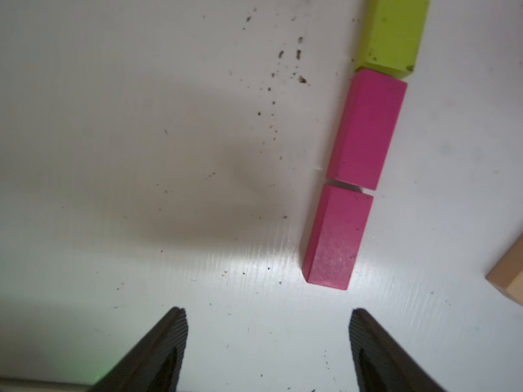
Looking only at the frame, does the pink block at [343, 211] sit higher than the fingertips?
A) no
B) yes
B
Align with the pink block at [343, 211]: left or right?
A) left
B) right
B
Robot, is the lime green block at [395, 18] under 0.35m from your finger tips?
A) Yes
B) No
A
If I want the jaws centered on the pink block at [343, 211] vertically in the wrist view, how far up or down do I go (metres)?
Up by 0.019m
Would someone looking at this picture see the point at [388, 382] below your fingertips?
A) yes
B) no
A
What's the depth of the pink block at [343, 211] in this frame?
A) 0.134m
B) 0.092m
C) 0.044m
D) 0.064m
A
